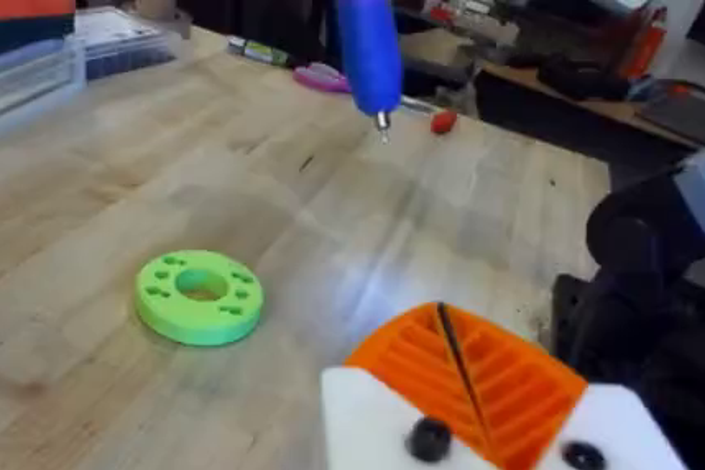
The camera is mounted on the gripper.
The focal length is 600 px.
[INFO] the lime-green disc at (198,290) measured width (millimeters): 85
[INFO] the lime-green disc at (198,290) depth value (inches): 17.2
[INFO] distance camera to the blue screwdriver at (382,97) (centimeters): 44.3
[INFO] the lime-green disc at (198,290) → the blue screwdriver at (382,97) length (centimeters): 19.6
